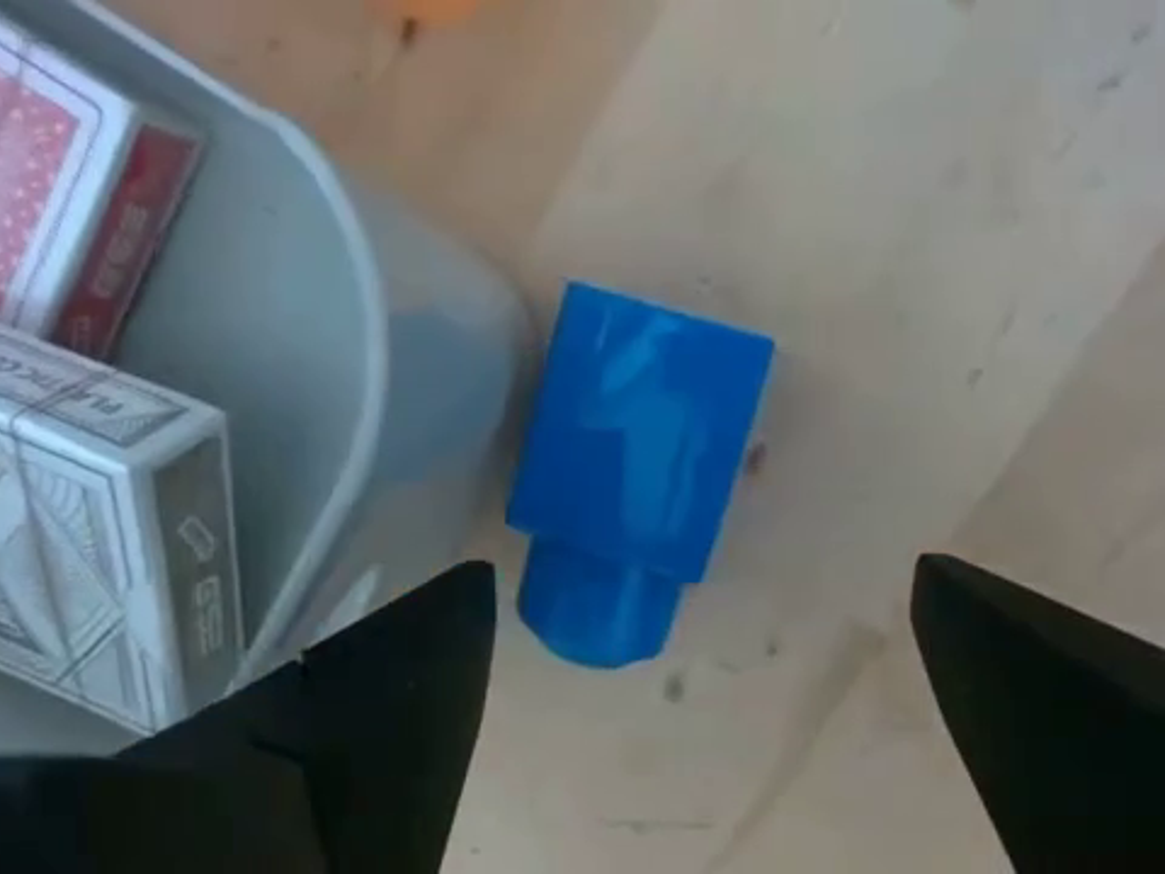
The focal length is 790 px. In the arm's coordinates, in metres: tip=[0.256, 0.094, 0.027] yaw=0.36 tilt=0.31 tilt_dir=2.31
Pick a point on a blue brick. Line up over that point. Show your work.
Blue brick: pixel (641, 498)
Spot straight below the gripper: (701, 573)
Error right in the image ≈ -0.009 m
Error up in the image ≈ 0.011 m
Image right, in the arm's axes = (cos(yaw), sin(yaw)) = (cos(0.36), sin(0.36)) = (0.936, 0.352)
Image up, in the arm's axes = (-sin(yaw), cos(yaw)) = (-0.352, 0.936)
Move = error right · image right + error up · image up = -0.009 · (0.936, 0.352) + 0.011 · (-0.352, 0.936) = (-0.012, 0.007) m
Target = tip + move = (0.256, 0.094) + (-0.012, 0.007) = (0.244, 0.101) m
Length of the move = √((-0.012)² + 0.007²) = 0.014 m
Lined up to begin with (within 0.02 m)? 0.014 < 0.02, so yes
